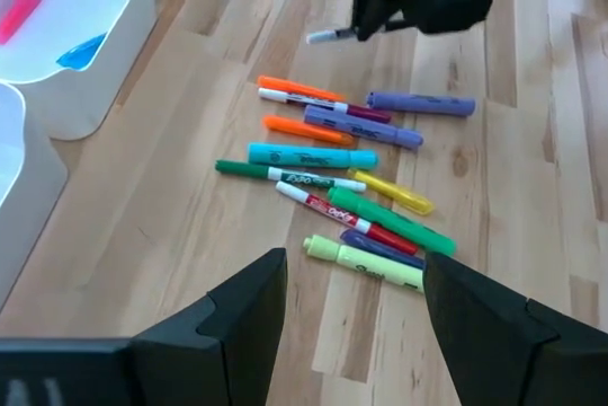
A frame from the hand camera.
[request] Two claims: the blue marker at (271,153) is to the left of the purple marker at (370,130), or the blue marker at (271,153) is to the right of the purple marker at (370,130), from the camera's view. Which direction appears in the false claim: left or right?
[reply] Right.
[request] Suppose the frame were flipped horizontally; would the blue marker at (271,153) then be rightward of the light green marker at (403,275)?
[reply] Yes.
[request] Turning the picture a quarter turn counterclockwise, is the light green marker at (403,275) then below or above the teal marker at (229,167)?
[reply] Above.
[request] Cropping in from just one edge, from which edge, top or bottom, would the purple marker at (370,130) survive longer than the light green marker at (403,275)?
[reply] Bottom.
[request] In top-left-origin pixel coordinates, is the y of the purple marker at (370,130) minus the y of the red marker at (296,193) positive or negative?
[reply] Negative.
